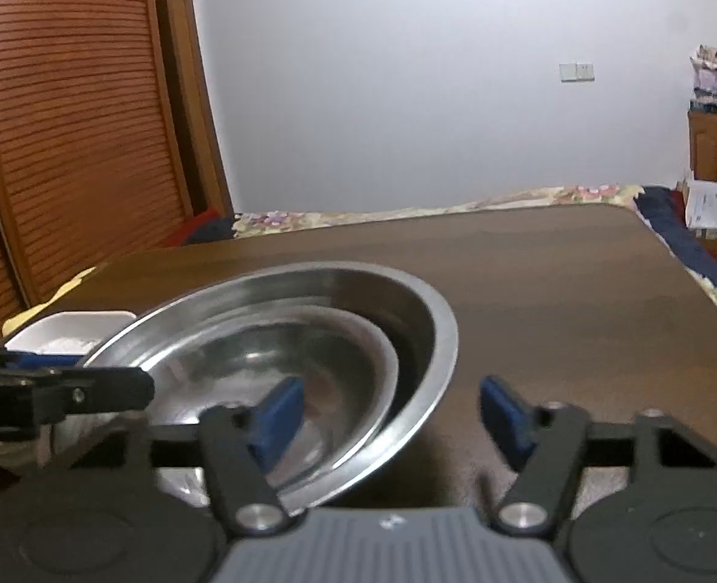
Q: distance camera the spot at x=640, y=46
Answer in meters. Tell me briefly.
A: Somewhere near 1.61 metres.
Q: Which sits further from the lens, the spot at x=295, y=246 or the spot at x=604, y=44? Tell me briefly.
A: The spot at x=604, y=44, I'd say.
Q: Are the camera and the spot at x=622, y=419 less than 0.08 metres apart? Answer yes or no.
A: No
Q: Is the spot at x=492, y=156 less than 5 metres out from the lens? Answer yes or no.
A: Yes
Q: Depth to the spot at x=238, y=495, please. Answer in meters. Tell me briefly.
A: Somewhere near 0.06 metres.
